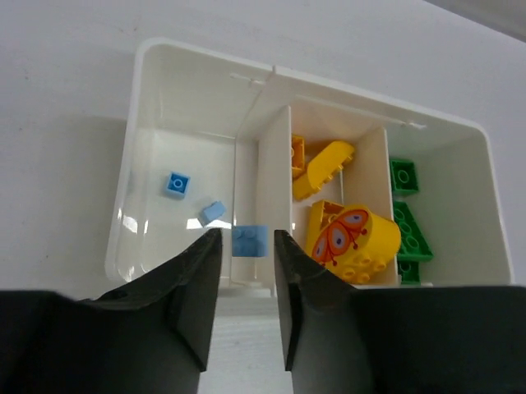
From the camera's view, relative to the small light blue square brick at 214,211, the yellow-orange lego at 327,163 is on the right.
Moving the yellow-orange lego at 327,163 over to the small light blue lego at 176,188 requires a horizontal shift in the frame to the left.
